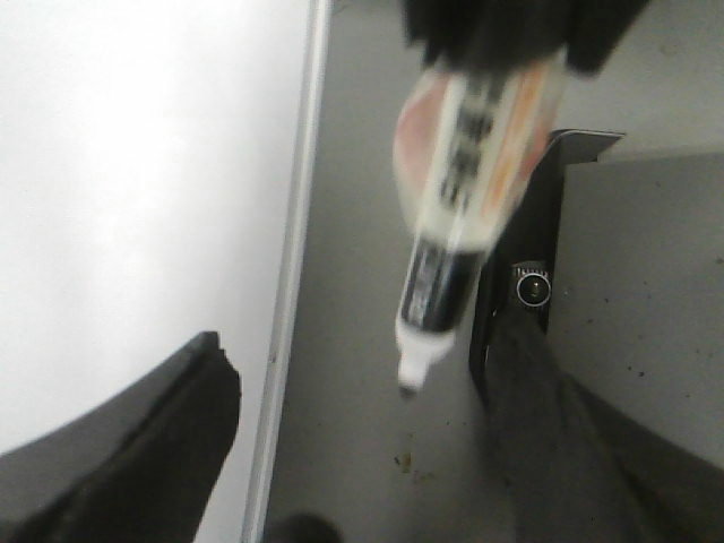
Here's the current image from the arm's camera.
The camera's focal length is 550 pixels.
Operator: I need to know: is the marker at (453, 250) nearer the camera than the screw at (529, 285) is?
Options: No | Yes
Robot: Yes
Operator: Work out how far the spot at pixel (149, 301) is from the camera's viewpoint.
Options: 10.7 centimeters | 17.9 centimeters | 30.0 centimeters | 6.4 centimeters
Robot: 30.0 centimeters
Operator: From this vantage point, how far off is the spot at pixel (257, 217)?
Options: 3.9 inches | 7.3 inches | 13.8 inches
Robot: 13.8 inches
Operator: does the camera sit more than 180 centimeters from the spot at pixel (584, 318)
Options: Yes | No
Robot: No
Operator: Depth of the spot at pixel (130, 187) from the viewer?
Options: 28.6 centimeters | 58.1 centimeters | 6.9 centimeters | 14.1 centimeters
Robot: 28.6 centimeters
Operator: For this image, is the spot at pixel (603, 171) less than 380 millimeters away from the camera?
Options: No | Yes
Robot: No
